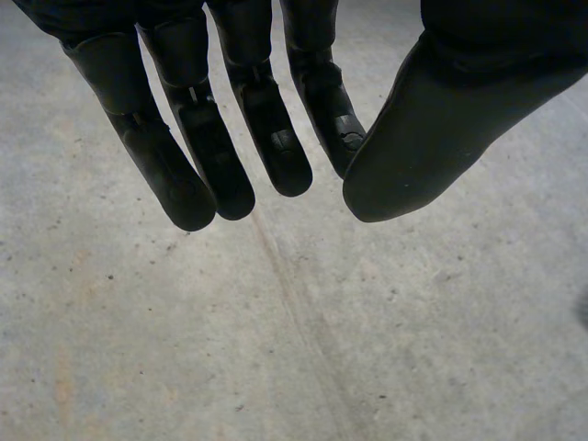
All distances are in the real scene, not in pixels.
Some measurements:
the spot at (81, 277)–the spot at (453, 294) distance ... 654 mm
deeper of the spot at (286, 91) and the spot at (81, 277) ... the spot at (286, 91)
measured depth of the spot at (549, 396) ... 611 mm
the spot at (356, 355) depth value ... 585 mm
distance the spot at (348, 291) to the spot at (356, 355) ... 110 mm
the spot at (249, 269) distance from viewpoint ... 632 mm
